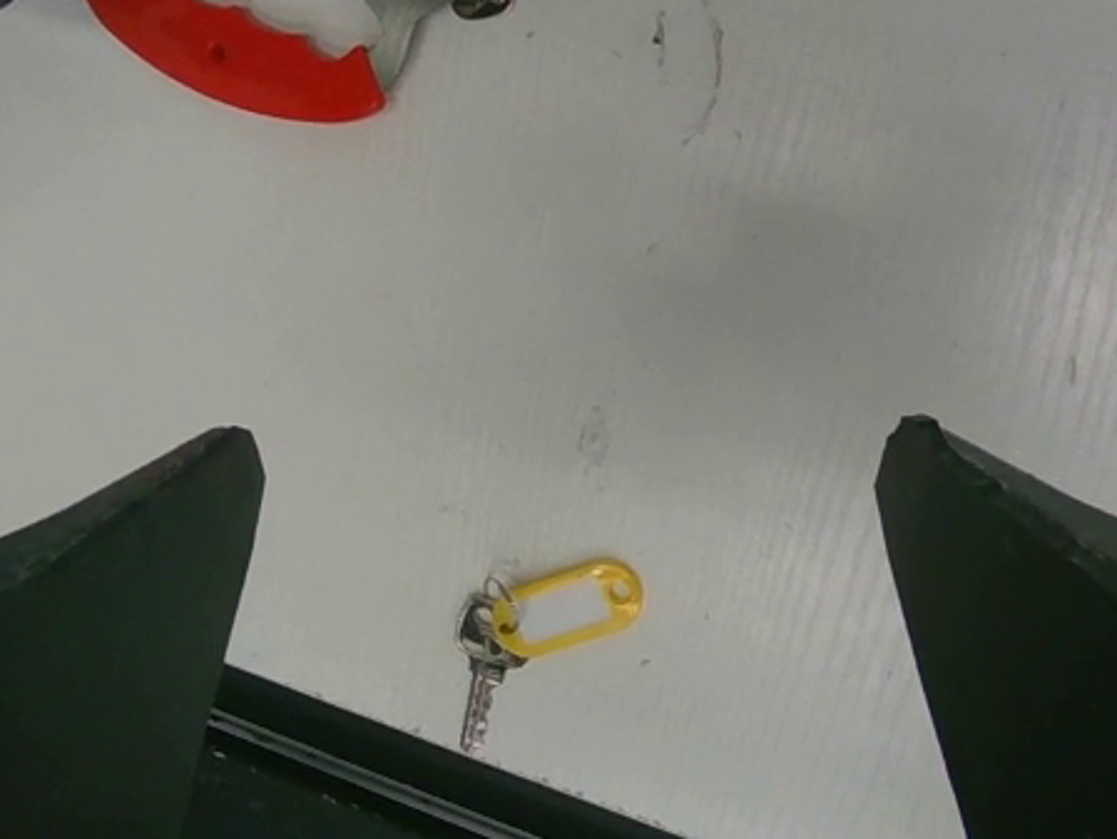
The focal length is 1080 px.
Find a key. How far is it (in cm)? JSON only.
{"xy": [476, 626], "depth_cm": 33.7}
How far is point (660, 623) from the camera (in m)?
0.319
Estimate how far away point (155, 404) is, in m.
0.365
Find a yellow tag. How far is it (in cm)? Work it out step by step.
Pixel: (608, 576)
Endpoints: (495, 634), (639, 586)
Apparent size = sqrt((639 - 495)^2 + (634 - 586)^2) = 152 px
Real size: about 4.9 cm
Distance from the camera = focal length * real size / apparent size = 1080 * 4.9 / 152 = 34.8 cm
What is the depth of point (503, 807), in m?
0.346
